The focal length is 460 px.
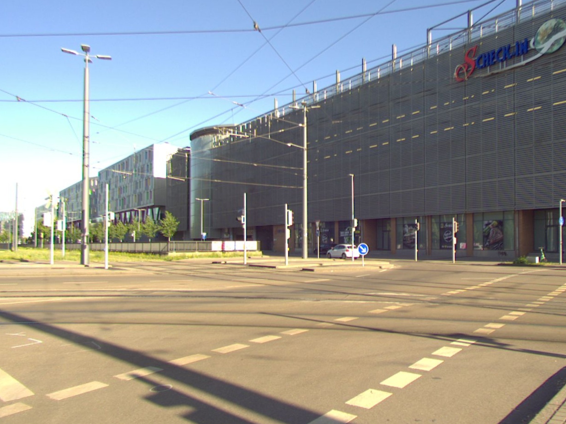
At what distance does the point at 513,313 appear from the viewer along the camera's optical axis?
8881mm

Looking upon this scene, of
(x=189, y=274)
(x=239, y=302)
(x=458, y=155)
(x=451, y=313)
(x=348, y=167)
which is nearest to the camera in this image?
(x=451, y=313)

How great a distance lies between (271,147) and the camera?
7823cm

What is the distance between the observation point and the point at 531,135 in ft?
134

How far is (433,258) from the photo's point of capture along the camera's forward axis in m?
44.7

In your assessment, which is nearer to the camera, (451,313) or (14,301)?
(451,313)

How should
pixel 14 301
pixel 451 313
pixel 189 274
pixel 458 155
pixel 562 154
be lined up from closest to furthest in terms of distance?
pixel 451 313
pixel 14 301
pixel 189 274
pixel 562 154
pixel 458 155

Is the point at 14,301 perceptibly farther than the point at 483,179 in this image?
No

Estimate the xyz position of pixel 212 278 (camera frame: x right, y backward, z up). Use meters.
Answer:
(-2.93, -19.52, -2.73)

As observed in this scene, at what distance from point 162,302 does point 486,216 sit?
4107 centimetres

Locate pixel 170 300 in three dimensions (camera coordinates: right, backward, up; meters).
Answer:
(-2.79, -11.76, -2.17)

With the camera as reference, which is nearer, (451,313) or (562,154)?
(451,313)

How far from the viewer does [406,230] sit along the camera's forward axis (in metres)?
53.4

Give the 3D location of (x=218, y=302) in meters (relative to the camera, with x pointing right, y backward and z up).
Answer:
(-1.55, -11.28, -2.15)

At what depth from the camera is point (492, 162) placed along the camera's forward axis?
44.5m

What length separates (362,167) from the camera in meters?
60.5

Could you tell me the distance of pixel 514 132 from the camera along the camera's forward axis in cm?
4259

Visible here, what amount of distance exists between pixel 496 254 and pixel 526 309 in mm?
37732

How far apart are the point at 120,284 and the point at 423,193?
133ft

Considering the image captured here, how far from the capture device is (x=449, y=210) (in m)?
47.9

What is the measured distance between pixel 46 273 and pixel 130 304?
44.7 ft

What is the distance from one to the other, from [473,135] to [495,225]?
9369 millimetres

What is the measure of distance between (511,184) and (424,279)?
30155 millimetres
